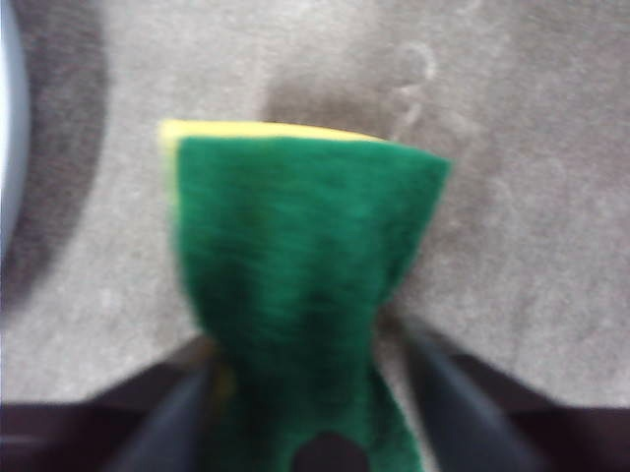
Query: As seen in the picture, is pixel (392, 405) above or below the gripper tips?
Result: In the picture, pixel (392, 405) is below the gripper tips.
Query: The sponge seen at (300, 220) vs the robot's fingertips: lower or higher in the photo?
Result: The sponge seen at (300, 220) is higher in the photo.
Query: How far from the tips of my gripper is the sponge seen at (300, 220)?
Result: The fingertips are 31mm from the sponge seen at (300, 220).
